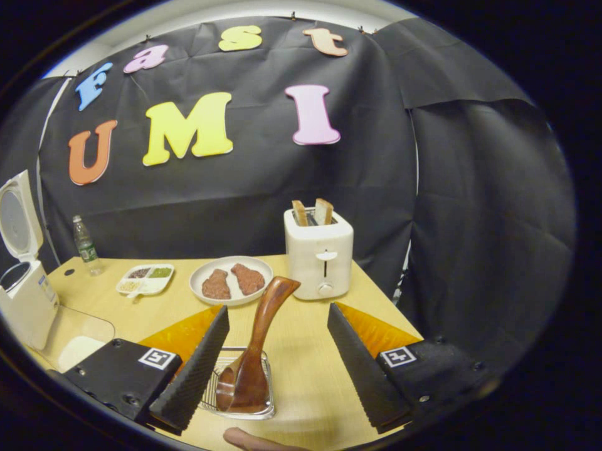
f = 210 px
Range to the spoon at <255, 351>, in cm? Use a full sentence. The distance between the lens and the spoon at <255, 351> is 14.5 centimetres.
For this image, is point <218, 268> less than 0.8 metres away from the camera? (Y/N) Y
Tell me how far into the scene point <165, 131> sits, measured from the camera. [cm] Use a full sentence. In this image, the depth of point <165, 131> is roughly 54.3 centimetres.
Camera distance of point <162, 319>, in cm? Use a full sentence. The range from the camera to point <162, 319> is 28.5 centimetres.
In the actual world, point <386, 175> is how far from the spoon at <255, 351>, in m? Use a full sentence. Point <386, 175> and the spoon at <255, 351> sit about 0.801 metres from each other.
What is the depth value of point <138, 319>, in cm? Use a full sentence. The camera sees point <138, 319> at a depth of 26.1 centimetres.
